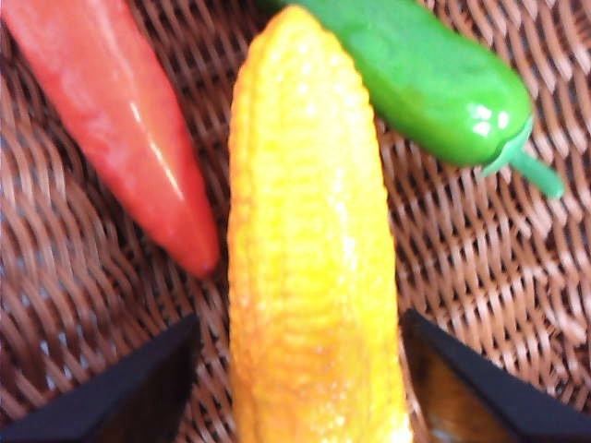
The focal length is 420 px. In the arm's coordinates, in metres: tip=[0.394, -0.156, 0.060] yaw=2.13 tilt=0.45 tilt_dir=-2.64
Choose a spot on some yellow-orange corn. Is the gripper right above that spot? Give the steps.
Yellow-orange corn: at (315, 278)
Where the gripper would land: (305, 322)
Error right in the picture ≈ 0.001 m
Error up in the picture ≈ 0.013 m
Picture right, in the arm's axes = (cos(yaw), sin(yaw)) = (cos(2.13), sin(2.13)) = (-0.531, 0.848)
Picture up, in the arm's axes = (-sin(yaw), cos(yaw)) = (-0.848, -0.531)
Move = error right · picture right + error up · picture up = 0.001 · (-0.531, 0.848) + 0.013 · (-0.848, -0.531) = (-0.012, -0.006) m
Goal = tip + move = (0.394, -0.156) + (-0.012, -0.006) = (0.382, -0.162) m
Length of the move = √((-0.012)² + (-0.006)²) = 0.013 m
Lined up (within 0.02 m)? 0.013 < 0.02, so yes
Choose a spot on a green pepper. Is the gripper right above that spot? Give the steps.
Green pepper: at (433, 84)
Where the gripper would land: (305, 322)
Error right in the picture ≈ 0.037 m
Error up in the picture ≈ 0.068 m
Picture right, in the arm's axes = (cos(yaw), sin(yaw)) = (cos(2.13), sin(2.13)) = (-0.531, 0.848)
Picture up, in the arm's axes = (-sin(yaw), cos(yaw)) = (-0.848, -0.531)
Move = error right · picture right + error up · picture up = 0.037 · (-0.531, 0.848) + 0.068 · (-0.848, -0.531) = (-0.077, -0.005) m
Goal = tip + move = (0.394, -0.156) + (-0.077, -0.005) = (0.317, -0.161) m
Length of the move = √((-0.077)² + (-0.005)²) = 0.077 m
Lined up (within 0.02 m)? 0.077 ≥ 0.02, so no
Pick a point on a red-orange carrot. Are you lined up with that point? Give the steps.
Red-orange carrot: at (119, 129)
Where the gripper would land: (305, 322)
Error right in the picture ≈ -0.053 m
Error up in the picture ≈ 0.056 m
Picture right, in the arm's axes = (cos(yaw), sin(yaw)) = (cos(2.13), sin(2.13)) = (-0.531, 0.848)
Picture up, in the arm's axes = (-sin(yaw), cos(yaw)) = (-0.848, -0.531)
Move = error right · picture right + error up · picture up = -0.053 · (-0.531, 0.848) + 0.056 · (-0.848, -0.531) = (-0.019, -0.075) m
Goal = tip + move = (0.394, -0.156) + (-0.019, -0.075) = (0.375, -0.231) m
Length of the move = √((-0.019)² + (-0.075)²) = 0.077 m
Lined up (within 0.02 m)? 0.077 ≥ 0.02, so no
